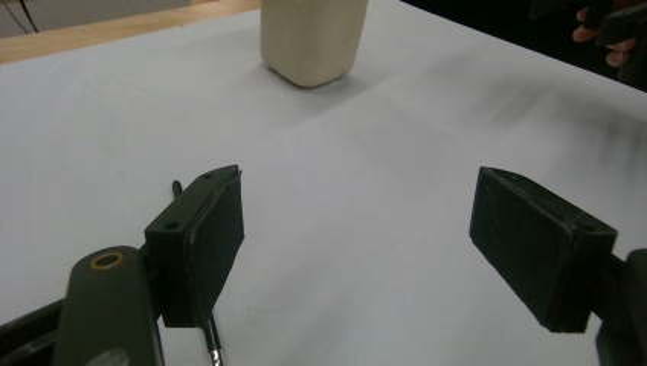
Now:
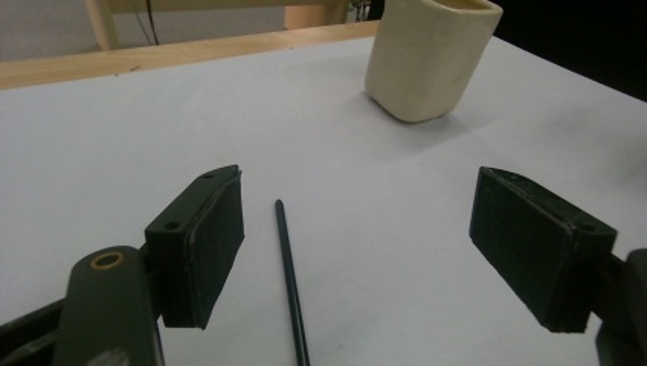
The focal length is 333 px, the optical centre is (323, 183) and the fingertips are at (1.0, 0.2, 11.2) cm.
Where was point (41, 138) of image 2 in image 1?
out of view
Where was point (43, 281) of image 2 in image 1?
out of view
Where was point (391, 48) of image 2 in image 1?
[277, 14]
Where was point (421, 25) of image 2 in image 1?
out of view
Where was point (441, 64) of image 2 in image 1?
[327, 25]
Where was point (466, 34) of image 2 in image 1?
out of view
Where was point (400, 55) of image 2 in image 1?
[287, 20]
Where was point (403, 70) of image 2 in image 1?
[293, 36]
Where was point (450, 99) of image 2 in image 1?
[346, 60]
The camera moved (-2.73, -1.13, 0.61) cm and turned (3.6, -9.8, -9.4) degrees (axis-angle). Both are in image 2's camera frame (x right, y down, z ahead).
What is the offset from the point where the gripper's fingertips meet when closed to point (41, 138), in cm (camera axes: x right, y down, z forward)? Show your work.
In image 1: out of view, so can't triangulate
Depth: about 23.6 cm
Right of the camera: about -20.2 cm
Down from the camera: about -3.3 cm
Offset = (right, down, depth) - fingertips = (-20.2, -3.3, 23.6) - (1.0, 0.2, 11.2) = (-21.2, -3.5, 12.4) cm
Between the fingers? no
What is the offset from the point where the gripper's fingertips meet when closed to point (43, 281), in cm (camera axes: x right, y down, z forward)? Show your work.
In image 1: out of view, so can't triangulate
Depth: about 16.3 cm
Right of the camera: about -13.9 cm
Down from the camera: about 4.9 cm
Offset = (right, down, depth) - fingertips = (-13.9, 4.9, 16.3) - (1.0, 0.2, 11.2) = (-14.9, 4.7, 5.1) cm
Between the fingers? no
